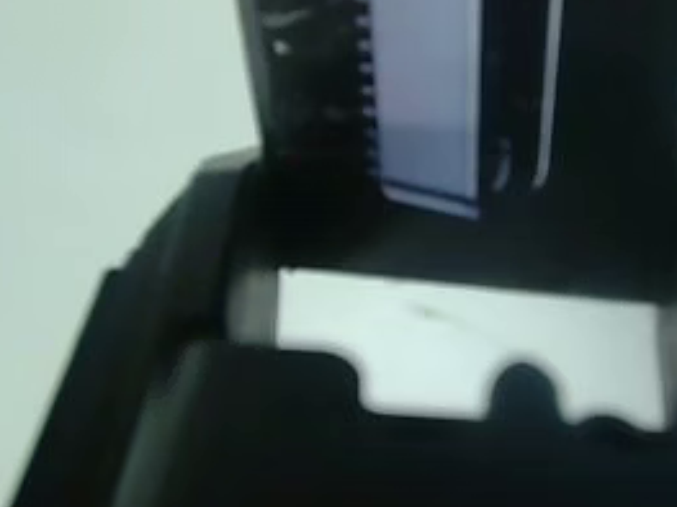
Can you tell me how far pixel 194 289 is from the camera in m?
0.083

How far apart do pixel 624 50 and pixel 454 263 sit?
1.45 inches

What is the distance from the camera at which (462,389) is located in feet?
0.791

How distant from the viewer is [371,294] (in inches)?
9.88

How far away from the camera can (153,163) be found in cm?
28.6

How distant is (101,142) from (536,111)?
23.5cm

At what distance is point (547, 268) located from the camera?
4.02 inches

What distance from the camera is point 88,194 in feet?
0.995

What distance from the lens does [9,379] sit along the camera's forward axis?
341 mm

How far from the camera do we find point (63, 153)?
0.306m

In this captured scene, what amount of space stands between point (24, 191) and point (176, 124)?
3.12 inches

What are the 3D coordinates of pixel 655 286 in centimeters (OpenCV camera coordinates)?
(4.4, 0.5, 10.0)

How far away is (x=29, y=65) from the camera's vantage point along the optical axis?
30.7cm

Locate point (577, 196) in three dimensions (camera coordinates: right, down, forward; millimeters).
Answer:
(31, -7, 95)

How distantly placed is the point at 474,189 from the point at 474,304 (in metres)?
0.140

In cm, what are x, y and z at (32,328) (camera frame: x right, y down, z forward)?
(-12.0, 2.9, 32.9)
